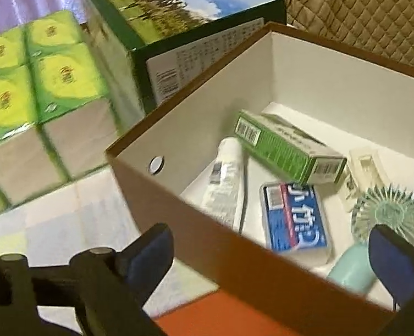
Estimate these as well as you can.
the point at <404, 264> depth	102mm.
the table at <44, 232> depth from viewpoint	414mm.
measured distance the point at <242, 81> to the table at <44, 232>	271mm.
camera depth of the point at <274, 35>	436mm.
